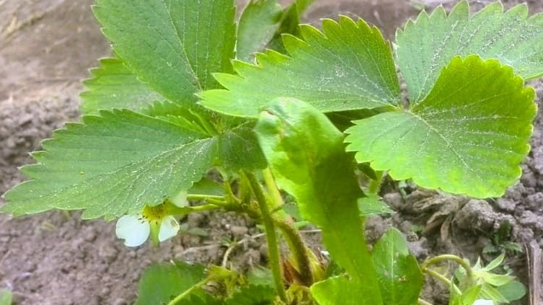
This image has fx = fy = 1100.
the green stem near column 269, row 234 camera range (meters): 0.298
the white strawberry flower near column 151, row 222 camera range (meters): 0.311
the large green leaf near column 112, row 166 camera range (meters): 0.290
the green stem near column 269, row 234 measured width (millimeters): 3
